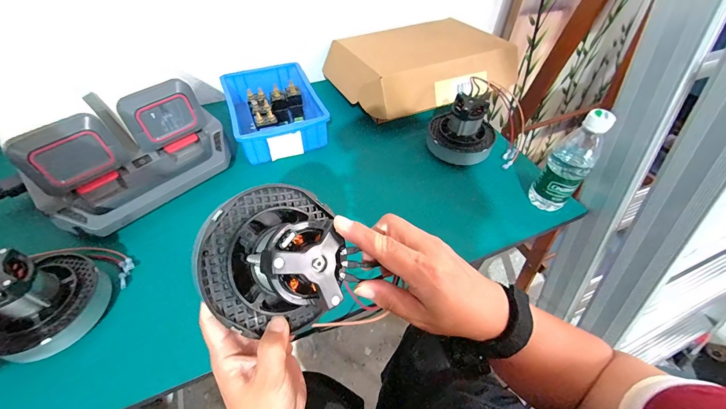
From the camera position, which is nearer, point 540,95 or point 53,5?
point 53,5

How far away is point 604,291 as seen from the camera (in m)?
0.558

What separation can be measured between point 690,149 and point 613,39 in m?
1.072

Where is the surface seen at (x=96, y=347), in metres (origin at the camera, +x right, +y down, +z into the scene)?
(-0.421, 0.225, 0.483)

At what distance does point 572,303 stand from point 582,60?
3.369ft

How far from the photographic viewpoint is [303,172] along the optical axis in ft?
1.943

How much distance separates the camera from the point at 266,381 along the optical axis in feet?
0.762

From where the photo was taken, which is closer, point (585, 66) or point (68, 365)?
point (68, 365)

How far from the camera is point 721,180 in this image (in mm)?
407

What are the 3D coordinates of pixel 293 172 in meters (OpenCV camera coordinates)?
(-0.135, -0.062, 0.591)

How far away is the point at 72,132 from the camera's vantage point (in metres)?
0.412

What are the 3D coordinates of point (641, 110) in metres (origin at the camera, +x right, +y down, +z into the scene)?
(0.408, -0.138, 0.448)

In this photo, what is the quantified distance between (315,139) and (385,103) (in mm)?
161

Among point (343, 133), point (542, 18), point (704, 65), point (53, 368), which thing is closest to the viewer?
point (704, 65)

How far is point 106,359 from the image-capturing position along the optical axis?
1.590 feet

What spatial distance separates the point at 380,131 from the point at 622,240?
48.5 cm

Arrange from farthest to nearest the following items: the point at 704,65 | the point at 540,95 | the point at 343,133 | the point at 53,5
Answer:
1. the point at 540,95
2. the point at 53,5
3. the point at 343,133
4. the point at 704,65

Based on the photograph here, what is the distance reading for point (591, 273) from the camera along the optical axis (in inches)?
23.53

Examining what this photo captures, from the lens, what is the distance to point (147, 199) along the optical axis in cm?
49.3

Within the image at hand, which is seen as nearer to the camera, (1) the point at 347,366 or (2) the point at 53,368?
(2) the point at 53,368

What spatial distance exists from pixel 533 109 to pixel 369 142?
0.984 metres

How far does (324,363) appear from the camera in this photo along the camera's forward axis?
1.060 meters

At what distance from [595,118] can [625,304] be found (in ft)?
1.160
